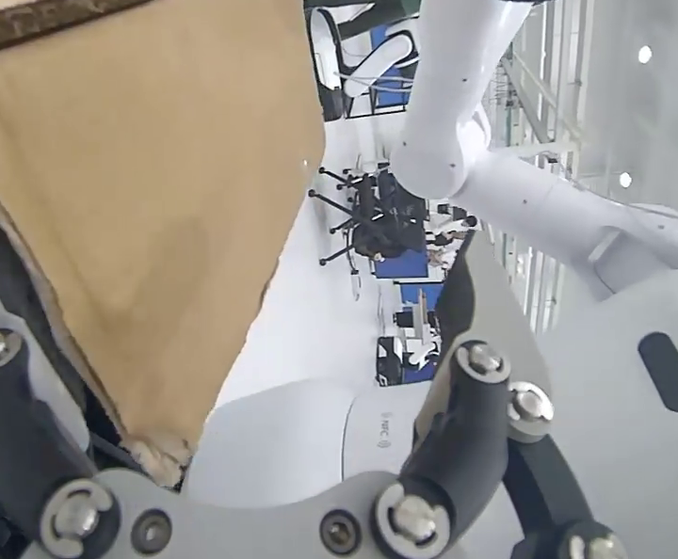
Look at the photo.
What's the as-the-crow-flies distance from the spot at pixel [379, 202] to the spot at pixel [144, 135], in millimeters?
3556 mm.
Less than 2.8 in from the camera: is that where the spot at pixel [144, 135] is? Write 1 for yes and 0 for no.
0
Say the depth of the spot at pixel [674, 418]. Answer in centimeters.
34.5 cm.
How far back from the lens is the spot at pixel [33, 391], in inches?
2.9 in.
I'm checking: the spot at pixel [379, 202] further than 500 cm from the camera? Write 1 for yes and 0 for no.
0
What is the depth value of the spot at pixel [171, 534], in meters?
0.060 m.
